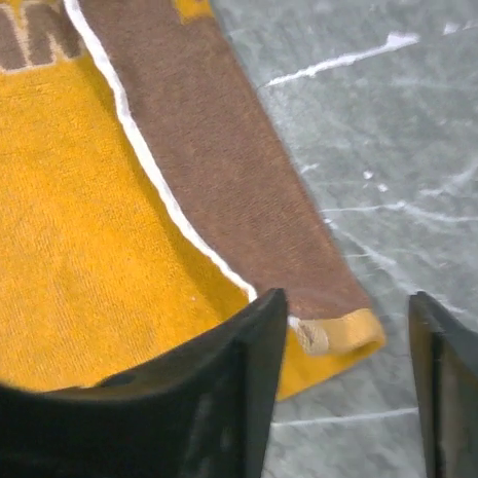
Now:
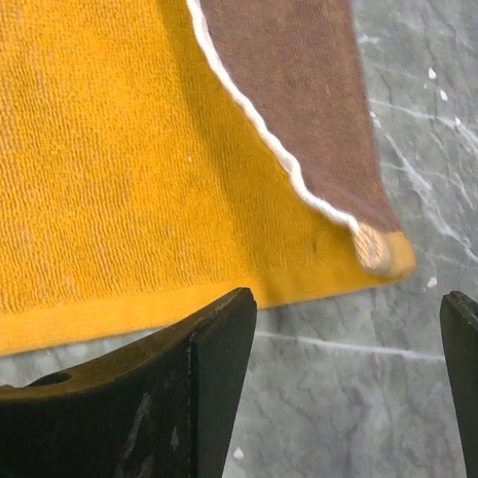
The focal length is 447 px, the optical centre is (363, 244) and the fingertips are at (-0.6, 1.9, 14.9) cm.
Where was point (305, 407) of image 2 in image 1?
out of view
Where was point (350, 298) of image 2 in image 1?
[351, 374]
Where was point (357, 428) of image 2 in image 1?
out of view
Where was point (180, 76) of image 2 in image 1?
[173, 241]
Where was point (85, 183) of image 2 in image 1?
[121, 339]
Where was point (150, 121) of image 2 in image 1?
[159, 279]
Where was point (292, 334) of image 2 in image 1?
[310, 418]
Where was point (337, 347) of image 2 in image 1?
[353, 420]
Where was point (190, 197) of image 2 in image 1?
[199, 327]
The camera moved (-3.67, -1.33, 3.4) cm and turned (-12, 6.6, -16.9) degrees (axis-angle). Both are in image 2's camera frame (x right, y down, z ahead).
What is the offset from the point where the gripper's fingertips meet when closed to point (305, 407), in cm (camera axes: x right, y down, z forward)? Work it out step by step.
Same point in image 1: out of view, so can't triangulate
Depth ≈ 18.5 cm
Right of the camera = (x - centre x) * depth / focal length = (305 - 363) * 18.5 / 447 = -2.4 cm
Down from the camera = (y - centre y) * depth / focal length = (407 - 244) * 18.5 / 447 = 6.7 cm
Offset = (right, down, depth) - fingertips = (-2.4, 6.7, 18.5) - (-0.6, 1.9, 14.9) = (-1.8, 4.8, 3.6) cm
Between the fingers? no
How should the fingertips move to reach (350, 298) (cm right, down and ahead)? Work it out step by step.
Same point in image 1: (351, 374)
Lens distortion: small
Corrected for the turn = (351, 374) rotated by (12, -6.6, 16.9) degrees = (278, 263)
Disparity in x = 278 - 350 = -72 px
Pixels from centre = 278 - 363 = -85 px
Depth = (focal length * move right - pixels from centre * move ahead) / disparity = (447 * (-3.67) - (-85) * 3.4) / (-72) = (-1640.49 - (-289)) / (-72) = -1351.49 / (-72) = 18.8 cm
Right of the camera = (x - centre x) * depth / focal length = (350 - 363) * 18.8 / 447 = -0.5 cm
Down from the camera = (y - centre y) * depth / focal length = (298 - 244) * 18.8 / 447 = 2.3 cm
Offset = (right, down, depth) - fingertips = (-0.5, 2.3, 18.8) - (-0.6, 1.9, 14.9) = (0.1, 0.4, 3.9) cm
Between the fingers? no
